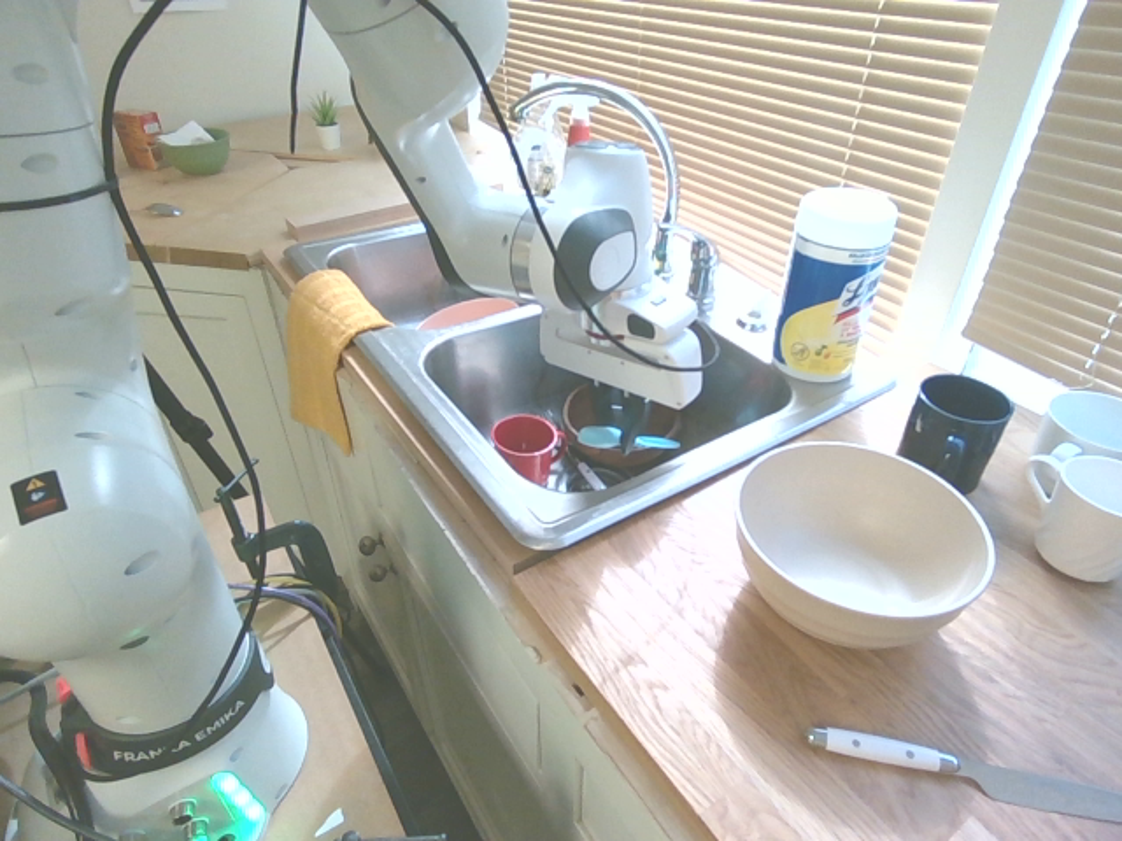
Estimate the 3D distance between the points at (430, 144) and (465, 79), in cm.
13.1
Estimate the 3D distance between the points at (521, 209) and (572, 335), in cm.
19.7
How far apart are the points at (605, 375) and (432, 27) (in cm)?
42.3
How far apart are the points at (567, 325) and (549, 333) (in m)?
0.03
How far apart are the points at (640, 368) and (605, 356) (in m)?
0.05
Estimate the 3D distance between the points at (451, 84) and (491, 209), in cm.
18.9
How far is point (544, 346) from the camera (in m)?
0.80
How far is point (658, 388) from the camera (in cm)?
71.0
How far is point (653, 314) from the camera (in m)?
0.67
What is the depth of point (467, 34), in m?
0.40
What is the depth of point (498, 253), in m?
0.59
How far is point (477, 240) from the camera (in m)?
0.61
